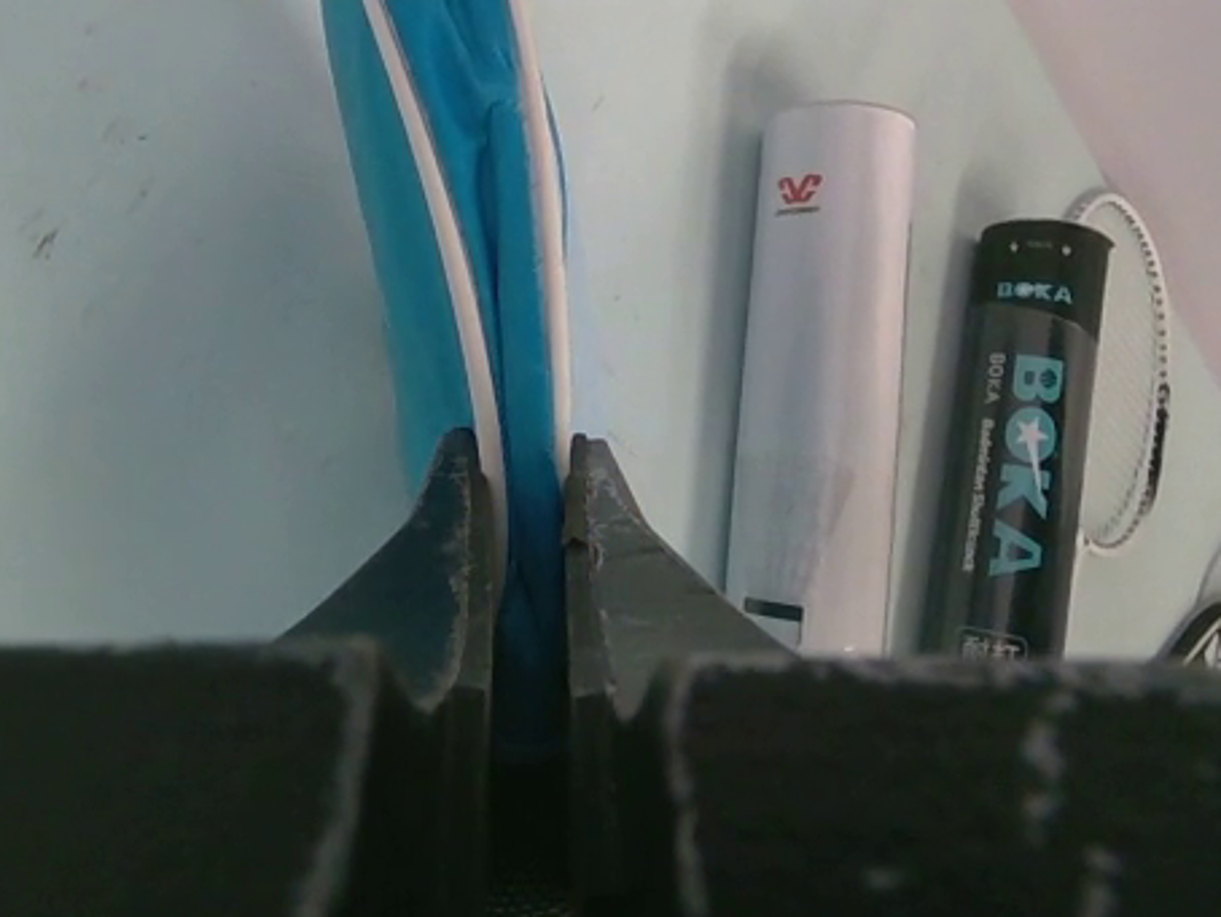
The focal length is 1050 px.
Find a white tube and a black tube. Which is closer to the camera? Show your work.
White tube: at (821, 380), depth ≈ 42.2 cm
Black tube: at (1036, 294), depth ≈ 54.4 cm
Compare the depths: 42.2 < 54.4
Answer: white tube
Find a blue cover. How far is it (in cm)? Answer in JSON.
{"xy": [445, 111], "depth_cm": 13.7}
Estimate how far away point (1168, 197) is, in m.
0.710
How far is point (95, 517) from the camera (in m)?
0.289
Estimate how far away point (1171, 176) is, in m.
0.695
